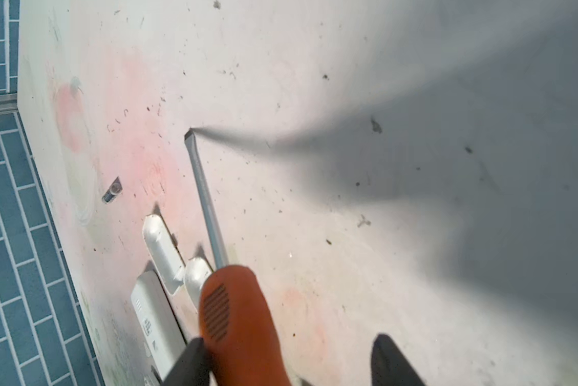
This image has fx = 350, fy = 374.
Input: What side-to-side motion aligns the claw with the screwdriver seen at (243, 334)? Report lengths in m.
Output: left 0.010
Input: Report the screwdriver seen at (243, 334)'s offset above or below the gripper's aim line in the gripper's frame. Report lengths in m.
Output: up 0.013
